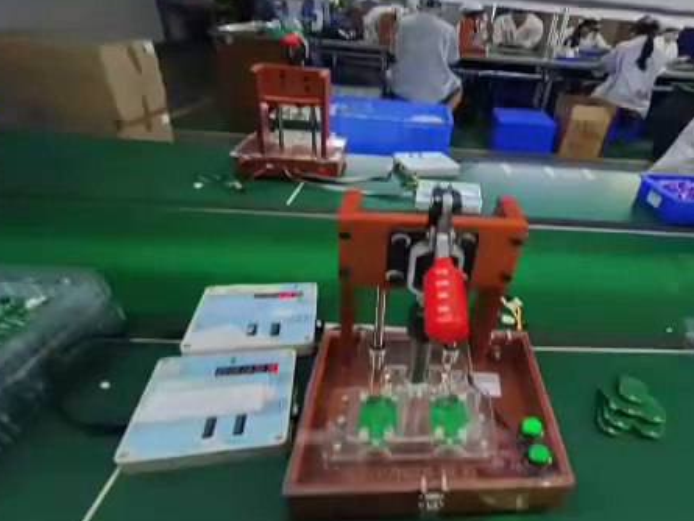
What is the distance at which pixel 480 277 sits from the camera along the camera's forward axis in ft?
1.094

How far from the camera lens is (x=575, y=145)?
3153mm

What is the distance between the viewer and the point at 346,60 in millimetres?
4133

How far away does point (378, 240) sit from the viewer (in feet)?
1.048

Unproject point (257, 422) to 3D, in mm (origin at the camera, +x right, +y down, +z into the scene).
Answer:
(-64, 171, 451)

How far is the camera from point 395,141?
1.933m

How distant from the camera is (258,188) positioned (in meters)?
1.309

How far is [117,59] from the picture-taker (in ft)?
7.147

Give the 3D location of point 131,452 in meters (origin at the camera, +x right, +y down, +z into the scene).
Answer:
(-0.150, 0.186, 0.441)

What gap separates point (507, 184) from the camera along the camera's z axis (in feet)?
3.515

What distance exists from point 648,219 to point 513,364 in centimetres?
67.6

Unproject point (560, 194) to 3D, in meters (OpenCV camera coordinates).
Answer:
(0.492, -0.197, 1.029)

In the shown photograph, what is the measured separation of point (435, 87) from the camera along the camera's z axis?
3.388 metres
